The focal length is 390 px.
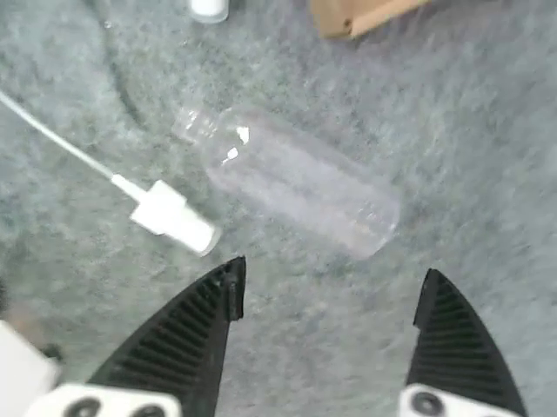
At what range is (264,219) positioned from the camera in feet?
0.72

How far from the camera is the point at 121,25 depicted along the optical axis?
180 mm

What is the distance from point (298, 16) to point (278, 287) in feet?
0.48

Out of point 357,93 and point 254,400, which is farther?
point 254,400

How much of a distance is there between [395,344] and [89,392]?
0.22m

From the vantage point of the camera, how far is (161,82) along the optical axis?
0.19 m

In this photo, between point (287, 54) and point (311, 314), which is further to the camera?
point (311, 314)

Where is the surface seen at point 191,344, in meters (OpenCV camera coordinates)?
(-0.023, 0.032, 0.094)

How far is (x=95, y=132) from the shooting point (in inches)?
7.59

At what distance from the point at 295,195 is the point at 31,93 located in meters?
0.14

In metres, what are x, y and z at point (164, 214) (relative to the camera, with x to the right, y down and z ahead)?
(-0.061, 0.002, 0.196)

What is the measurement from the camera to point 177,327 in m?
0.10

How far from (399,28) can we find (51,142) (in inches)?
7.11

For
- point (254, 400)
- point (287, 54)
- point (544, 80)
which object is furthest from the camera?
point (254, 400)

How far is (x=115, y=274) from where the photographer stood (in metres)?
0.22

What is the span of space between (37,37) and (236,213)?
4.83 inches

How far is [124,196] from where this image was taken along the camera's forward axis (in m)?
0.20

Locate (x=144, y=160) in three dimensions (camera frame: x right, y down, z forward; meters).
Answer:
(-0.073, -0.025, 0.200)

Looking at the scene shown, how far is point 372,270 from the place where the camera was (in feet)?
0.78

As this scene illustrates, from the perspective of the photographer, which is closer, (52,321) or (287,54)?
(287,54)

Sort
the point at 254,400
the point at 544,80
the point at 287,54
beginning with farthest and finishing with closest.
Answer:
1. the point at 254,400
2. the point at 544,80
3. the point at 287,54

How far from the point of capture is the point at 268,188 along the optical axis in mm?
213

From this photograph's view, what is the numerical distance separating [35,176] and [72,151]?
23 millimetres
